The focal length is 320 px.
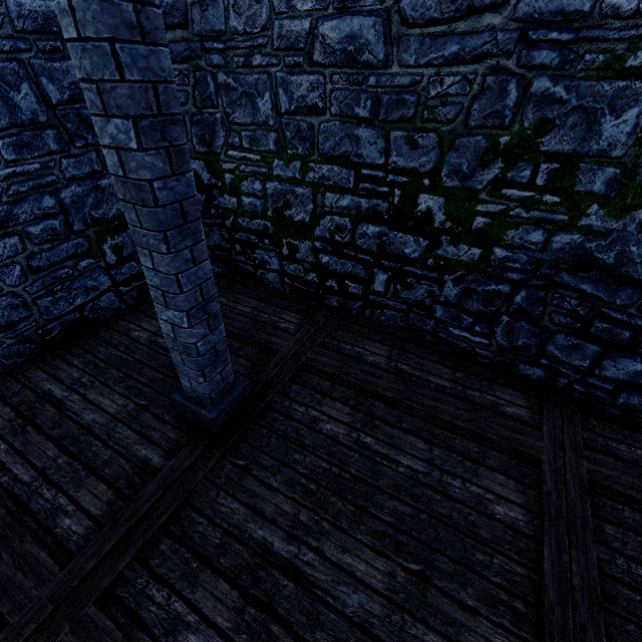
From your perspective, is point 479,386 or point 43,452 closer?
point 43,452

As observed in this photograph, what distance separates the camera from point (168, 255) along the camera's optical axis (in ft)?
7.00

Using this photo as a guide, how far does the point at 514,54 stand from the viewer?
2.66 metres

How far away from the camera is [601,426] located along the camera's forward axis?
3.37m

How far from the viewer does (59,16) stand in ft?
5.02

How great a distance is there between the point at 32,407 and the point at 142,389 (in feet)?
3.55

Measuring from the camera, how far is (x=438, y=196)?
349 centimetres

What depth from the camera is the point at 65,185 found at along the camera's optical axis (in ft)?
12.5

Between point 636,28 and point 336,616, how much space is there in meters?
4.60

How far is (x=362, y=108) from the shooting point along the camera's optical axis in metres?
3.42

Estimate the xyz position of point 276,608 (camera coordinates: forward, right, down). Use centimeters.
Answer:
(216, -30, 193)

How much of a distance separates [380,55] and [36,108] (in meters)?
3.60

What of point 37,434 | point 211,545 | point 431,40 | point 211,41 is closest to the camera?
point 211,545

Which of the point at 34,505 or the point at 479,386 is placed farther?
the point at 479,386

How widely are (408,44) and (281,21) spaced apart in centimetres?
142

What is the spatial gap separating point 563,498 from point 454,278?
2366 millimetres

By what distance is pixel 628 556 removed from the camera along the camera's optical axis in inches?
96.4

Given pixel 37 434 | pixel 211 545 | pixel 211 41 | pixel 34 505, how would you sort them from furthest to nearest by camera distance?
1. pixel 211 41
2. pixel 37 434
3. pixel 34 505
4. pixel 211 545

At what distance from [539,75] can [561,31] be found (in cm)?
28

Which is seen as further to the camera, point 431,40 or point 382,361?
point 382,361

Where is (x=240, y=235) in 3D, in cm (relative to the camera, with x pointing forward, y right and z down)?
(525, -132, -140)

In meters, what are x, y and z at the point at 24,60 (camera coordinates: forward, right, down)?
(3.20, -2.95, -2.59)

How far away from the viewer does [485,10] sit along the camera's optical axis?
8.58 ft
